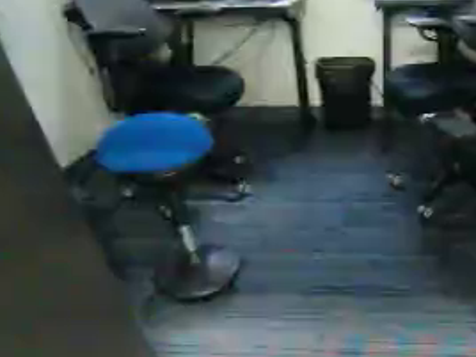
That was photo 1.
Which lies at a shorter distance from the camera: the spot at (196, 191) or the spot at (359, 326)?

Should be the spot at (359, 326).

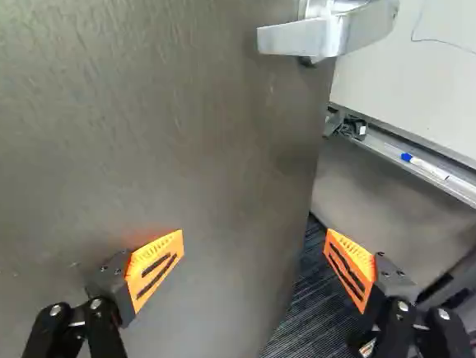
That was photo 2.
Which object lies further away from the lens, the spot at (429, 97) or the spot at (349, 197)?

The spot at (349, 197), by depth.

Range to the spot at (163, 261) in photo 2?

It's about 0.16 metres away.

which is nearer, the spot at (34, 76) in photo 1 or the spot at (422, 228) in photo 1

The spot at (422, 228) in photo 1, I think.

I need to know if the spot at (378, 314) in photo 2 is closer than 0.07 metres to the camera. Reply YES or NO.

NO.

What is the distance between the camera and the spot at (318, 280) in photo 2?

0.91 metres.

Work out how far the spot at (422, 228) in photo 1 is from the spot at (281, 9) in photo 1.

Roughly 1.30 metres.

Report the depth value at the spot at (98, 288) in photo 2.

The depth is 0.11 metres.

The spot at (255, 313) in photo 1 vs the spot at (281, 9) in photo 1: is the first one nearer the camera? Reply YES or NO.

YES.

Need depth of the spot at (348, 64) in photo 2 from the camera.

0.64 metres.

